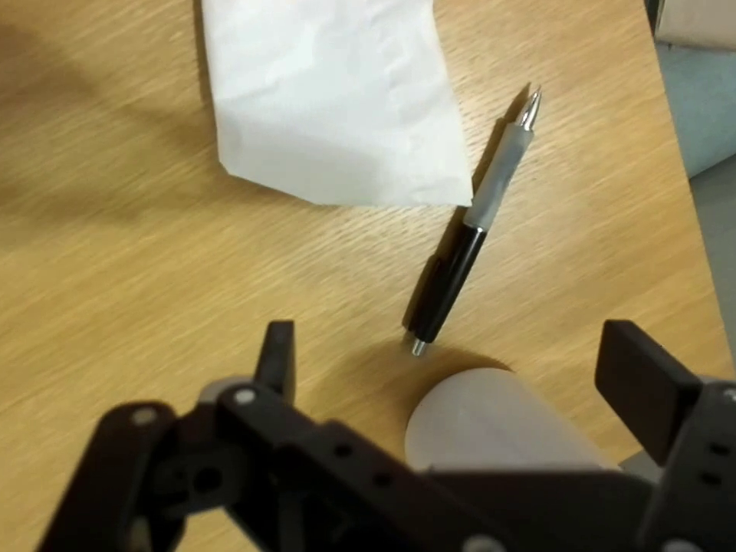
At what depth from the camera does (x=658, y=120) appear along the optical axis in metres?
0.290

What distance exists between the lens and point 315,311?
28.1 centimetres

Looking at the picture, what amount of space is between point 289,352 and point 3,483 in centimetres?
22.8

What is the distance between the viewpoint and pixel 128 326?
0.259 meters

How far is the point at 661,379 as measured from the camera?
13.2cm

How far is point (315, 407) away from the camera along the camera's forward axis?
30.2 centimetres

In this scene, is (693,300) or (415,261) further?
(693,300)

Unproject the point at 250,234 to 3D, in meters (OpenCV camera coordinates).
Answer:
(-0.055, -0.019, 0.258)

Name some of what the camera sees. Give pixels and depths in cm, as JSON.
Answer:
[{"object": "mug", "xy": [495, 429], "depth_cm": 26.0}]

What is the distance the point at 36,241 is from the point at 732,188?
2.294 feet

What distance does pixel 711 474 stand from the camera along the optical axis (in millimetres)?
88

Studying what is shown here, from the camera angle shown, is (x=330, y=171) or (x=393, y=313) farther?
(x=393, y=313)

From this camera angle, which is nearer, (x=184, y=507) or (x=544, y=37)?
(x=184, y=507)

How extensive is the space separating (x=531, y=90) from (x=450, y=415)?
0.527 feet

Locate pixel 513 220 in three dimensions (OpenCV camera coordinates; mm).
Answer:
(73, -28, 289)

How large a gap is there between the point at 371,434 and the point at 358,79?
193 mm

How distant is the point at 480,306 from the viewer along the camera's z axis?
0.997ft

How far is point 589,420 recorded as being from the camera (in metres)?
0.357
